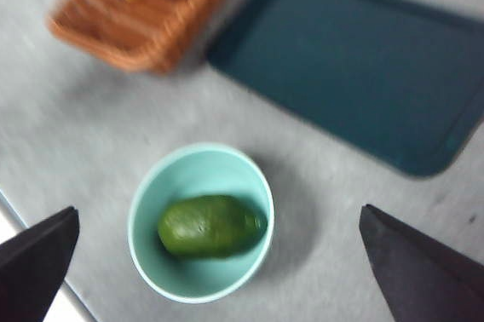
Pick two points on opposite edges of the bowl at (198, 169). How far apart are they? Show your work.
Actual size ≈ 12.1 cm
Edge pixels: (201, 144), (201, 302)
Size in pixels = 302 − 144 = 158 px
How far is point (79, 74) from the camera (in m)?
0.504
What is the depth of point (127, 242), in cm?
37.1
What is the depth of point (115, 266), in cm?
36.4
